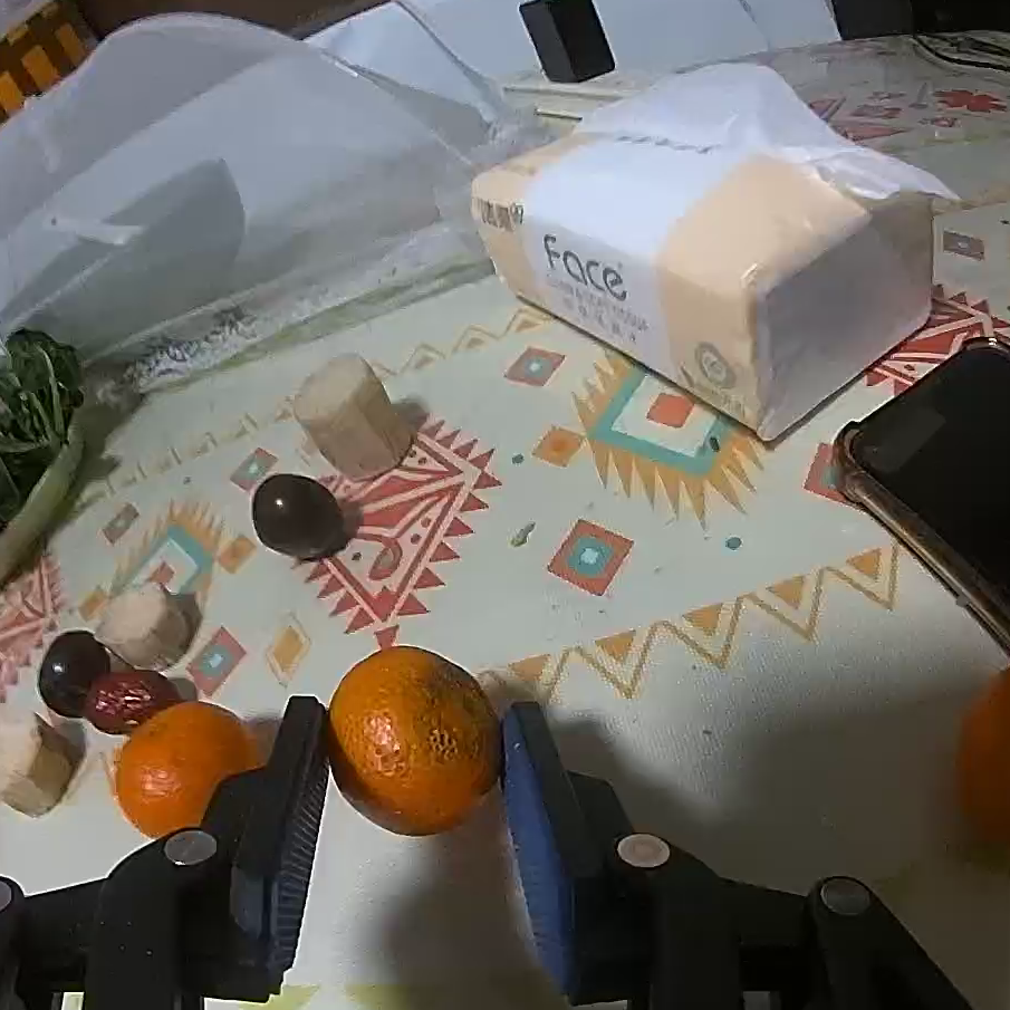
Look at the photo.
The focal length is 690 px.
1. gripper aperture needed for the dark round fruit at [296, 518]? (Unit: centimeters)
Roughly 2.7 centimeters.
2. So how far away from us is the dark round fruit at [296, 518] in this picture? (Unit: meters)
0.200 meters from the camera.
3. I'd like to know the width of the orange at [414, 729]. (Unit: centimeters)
3.2 centimeters, roughly.
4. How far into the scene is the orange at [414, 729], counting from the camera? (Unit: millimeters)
Depth: 111 millimeters.
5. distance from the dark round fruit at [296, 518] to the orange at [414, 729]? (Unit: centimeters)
Around 10.3 centimeters.
